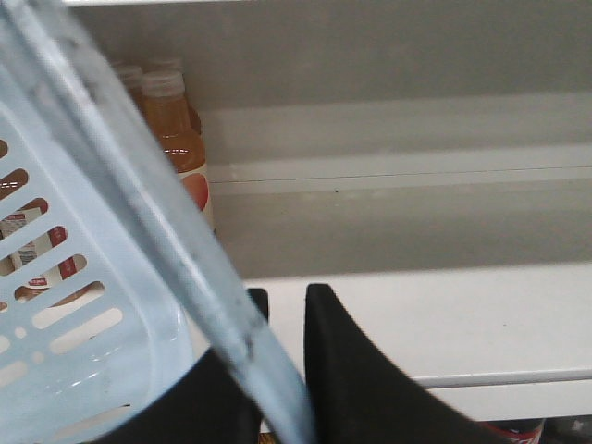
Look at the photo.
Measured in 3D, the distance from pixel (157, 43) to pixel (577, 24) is 50 cm.
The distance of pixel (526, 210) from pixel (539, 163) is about 11 cm.
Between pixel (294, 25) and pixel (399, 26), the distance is 12 cm.
